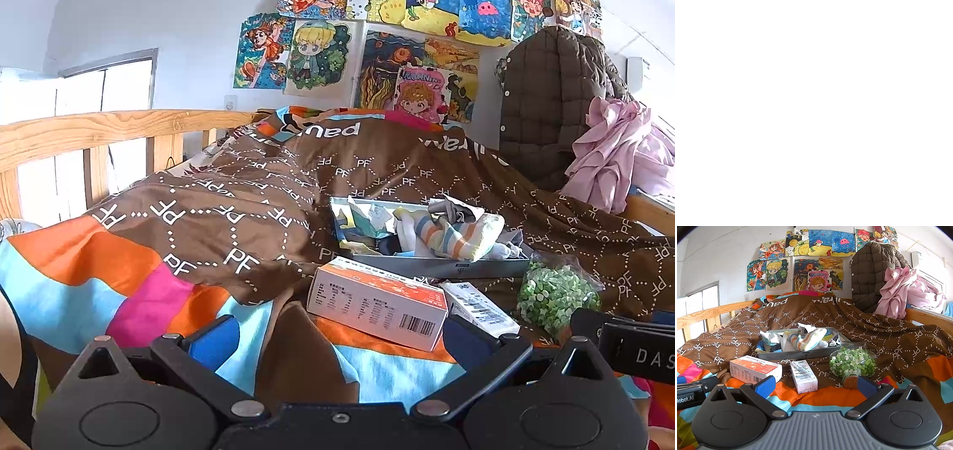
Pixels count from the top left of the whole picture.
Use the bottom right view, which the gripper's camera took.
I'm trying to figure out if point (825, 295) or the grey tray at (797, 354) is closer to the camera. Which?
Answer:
the grey tray at (797, 354)
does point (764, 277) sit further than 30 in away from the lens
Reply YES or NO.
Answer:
YES
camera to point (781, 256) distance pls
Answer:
43 in
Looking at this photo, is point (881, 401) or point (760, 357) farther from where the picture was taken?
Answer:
point (760, 357)
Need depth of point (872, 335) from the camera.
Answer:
21 in
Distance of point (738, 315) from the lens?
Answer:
30 in
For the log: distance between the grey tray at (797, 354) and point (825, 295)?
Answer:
25 in
